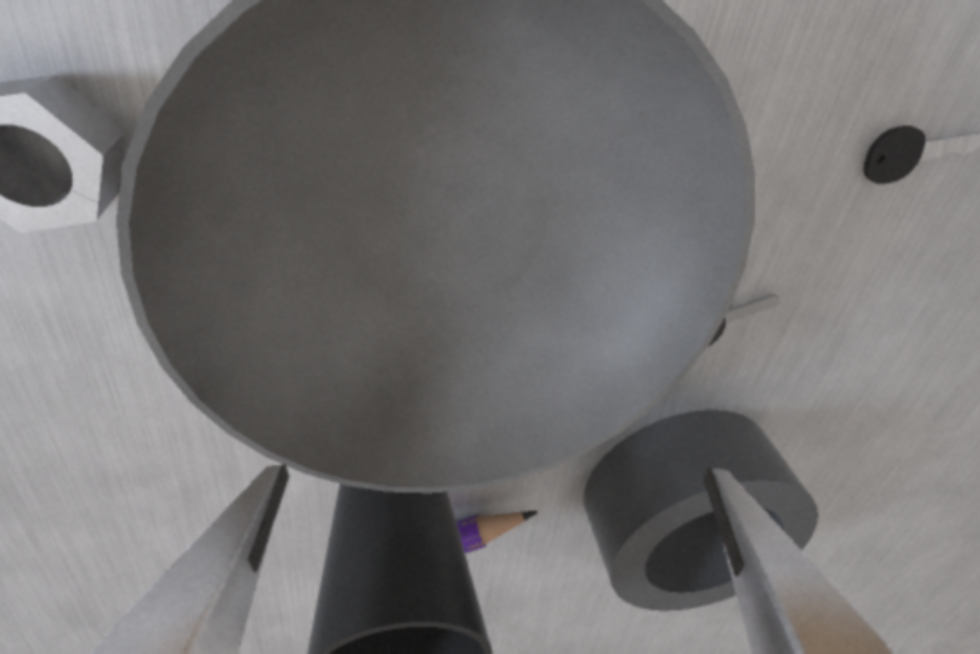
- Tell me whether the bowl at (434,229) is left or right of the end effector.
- Left.
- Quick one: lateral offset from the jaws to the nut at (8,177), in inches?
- 5.9 inches to the left.
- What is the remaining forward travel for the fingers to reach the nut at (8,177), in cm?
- 8.9 centimeters.
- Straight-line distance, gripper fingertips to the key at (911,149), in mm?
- 227 millimeters.
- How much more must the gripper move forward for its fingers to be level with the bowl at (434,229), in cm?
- 11.7 centimeters.
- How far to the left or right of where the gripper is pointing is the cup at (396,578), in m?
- 0.037 meters to the left.
